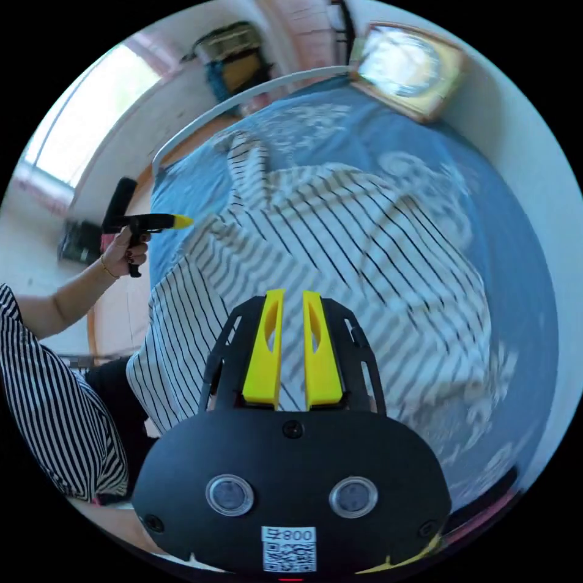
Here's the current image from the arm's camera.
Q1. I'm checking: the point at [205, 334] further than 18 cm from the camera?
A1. Yes

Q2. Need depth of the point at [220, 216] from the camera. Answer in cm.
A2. About 40.2 cm

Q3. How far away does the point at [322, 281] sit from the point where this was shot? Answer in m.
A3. About 0.307 m

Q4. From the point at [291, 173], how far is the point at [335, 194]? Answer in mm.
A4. About 136 mm

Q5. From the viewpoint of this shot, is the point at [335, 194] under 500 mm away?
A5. Yes

